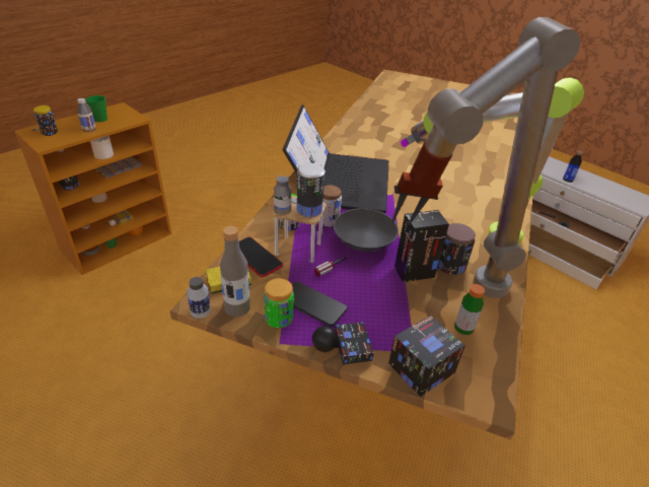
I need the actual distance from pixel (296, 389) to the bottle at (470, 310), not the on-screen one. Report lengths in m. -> approximately 1.18 m
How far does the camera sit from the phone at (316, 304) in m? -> approximately 1.14 m
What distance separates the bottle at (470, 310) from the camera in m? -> approximately 1.06 m
